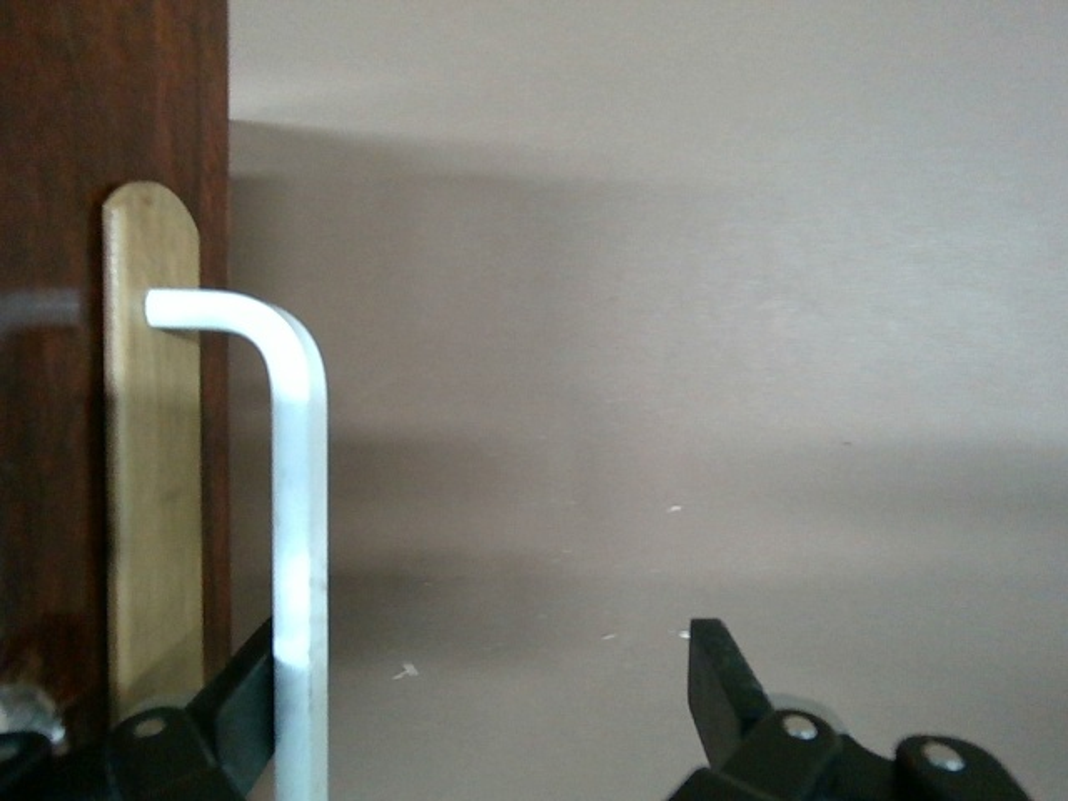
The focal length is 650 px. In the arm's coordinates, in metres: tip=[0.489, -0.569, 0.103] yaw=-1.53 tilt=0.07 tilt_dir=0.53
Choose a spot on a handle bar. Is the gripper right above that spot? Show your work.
Handle bar: at (302, 499)
Spot straight below the gripper: (524, 545)
Error right in the picture: about -0.033 m
Error up in the picture: about 0.046 m
Picture right, in the arm's axes = (cos(yaw), sin(yaw)) = (cos(-1.53), sin(-1.53)) = (0.041, -0.999)
Picture up, in the arm's axes = (-sin(yaw), cos(yaw)) = (0.999, 0.041)
Move = error right * picture right + error up * picture up = -0.033 * (0.041, -0.999) + 0.046 * (0.999, 0.041) = (0.045, 0.035) m
Goal = tip + move = (0.489, -0.569) + (0.045, 0.035) = (0.534, -0.534) m
Distance to move = sqrt(0.045^2 + 0.035^2) = 0.057 m
Lined up (within 0.02 m)? 0.057 >= 0.02, so no
